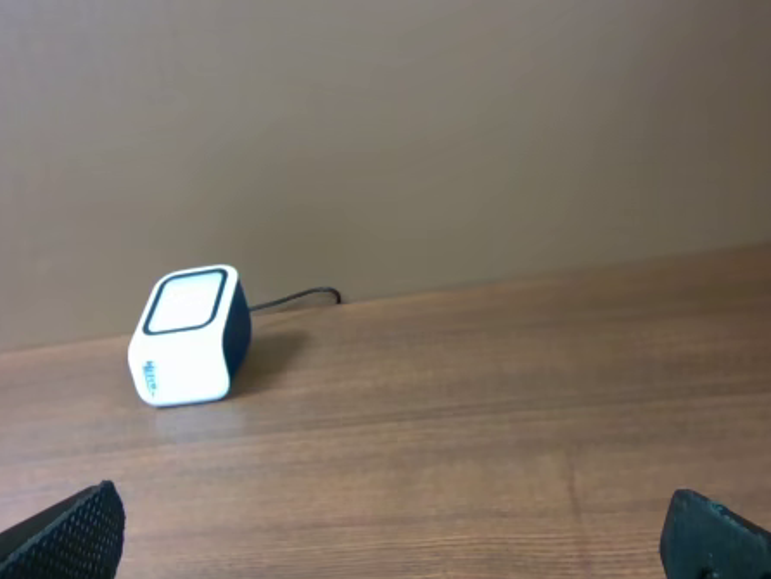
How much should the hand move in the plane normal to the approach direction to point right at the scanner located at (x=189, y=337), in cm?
18.0 cm to the left / 15.5 cm down
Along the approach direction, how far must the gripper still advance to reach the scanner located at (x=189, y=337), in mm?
about 361 mm
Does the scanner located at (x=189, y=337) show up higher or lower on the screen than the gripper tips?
higher
